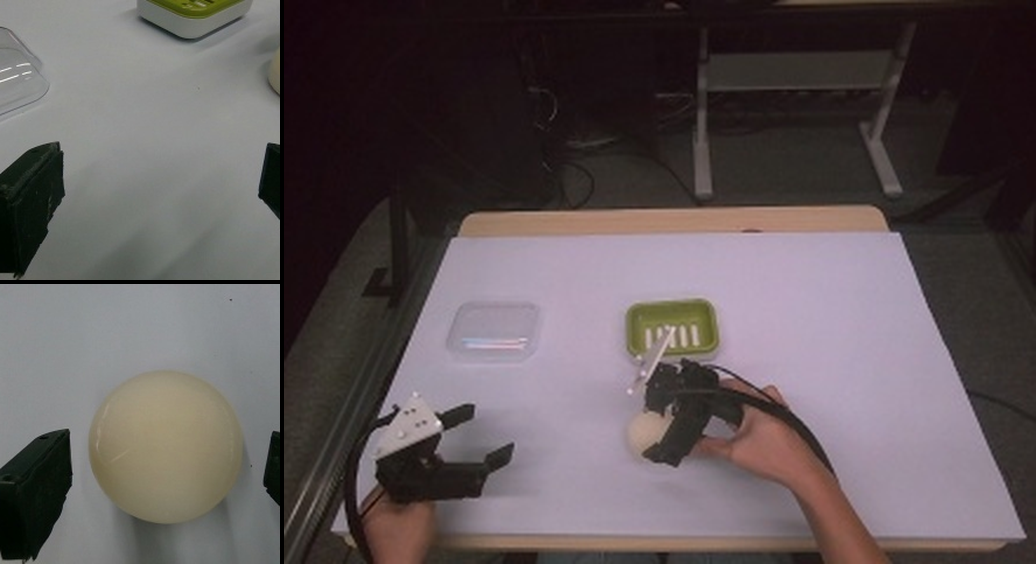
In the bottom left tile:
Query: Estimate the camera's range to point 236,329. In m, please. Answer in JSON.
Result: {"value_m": 0.14}
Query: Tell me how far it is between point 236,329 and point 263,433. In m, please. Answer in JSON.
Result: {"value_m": 0.06}
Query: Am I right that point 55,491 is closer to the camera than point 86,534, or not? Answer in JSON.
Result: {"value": true}
